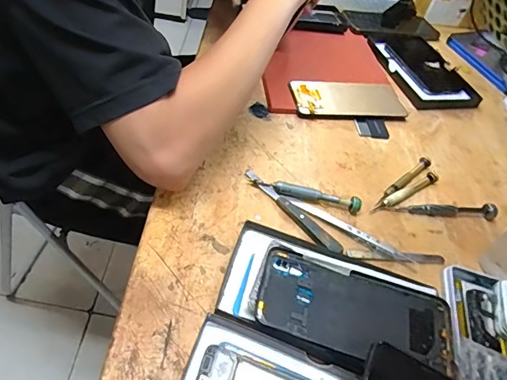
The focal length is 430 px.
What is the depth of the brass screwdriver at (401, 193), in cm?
50.5
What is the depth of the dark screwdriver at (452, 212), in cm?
49.1
